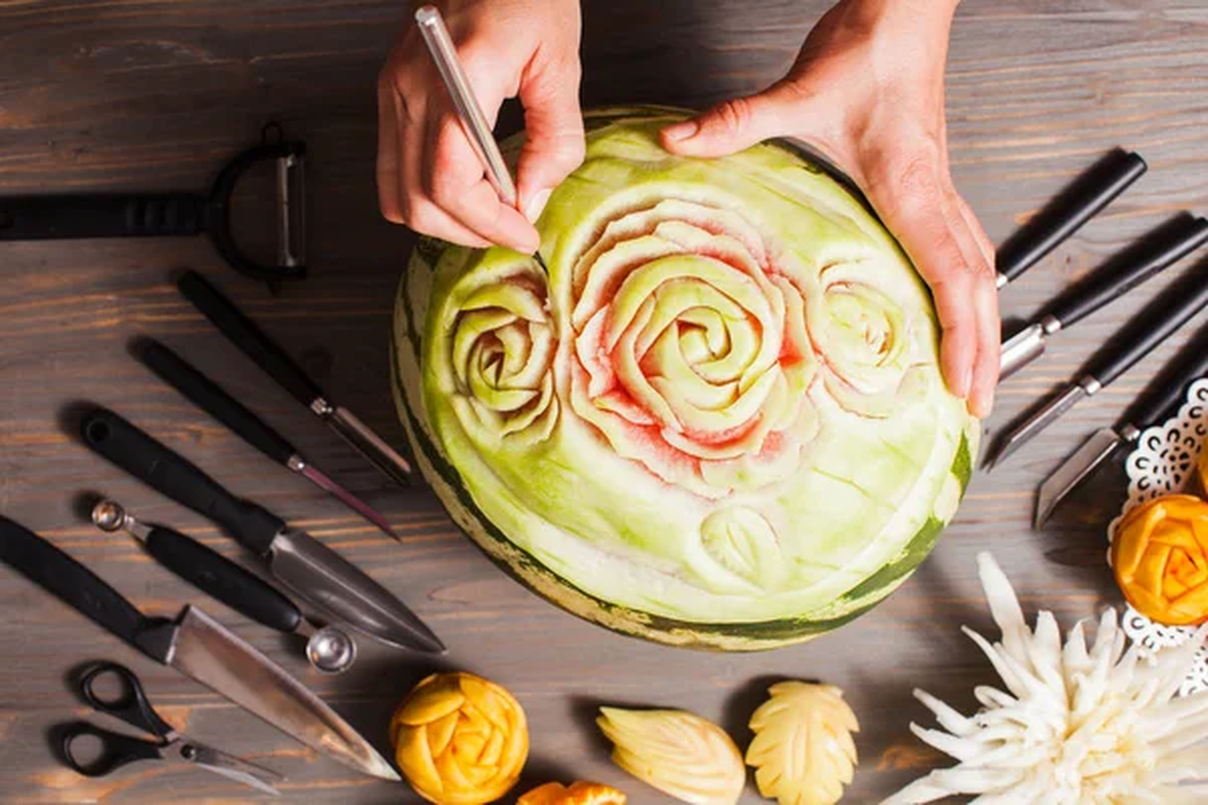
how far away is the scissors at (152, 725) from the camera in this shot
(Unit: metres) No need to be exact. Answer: 0.81 m
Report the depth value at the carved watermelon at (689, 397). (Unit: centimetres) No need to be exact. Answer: 63 cm
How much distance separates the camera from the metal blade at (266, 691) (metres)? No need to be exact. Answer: 0.81 m
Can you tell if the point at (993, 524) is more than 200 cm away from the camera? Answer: no
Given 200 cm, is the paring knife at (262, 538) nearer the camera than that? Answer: yes
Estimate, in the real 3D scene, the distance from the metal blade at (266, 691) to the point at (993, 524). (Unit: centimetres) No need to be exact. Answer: 36 cm
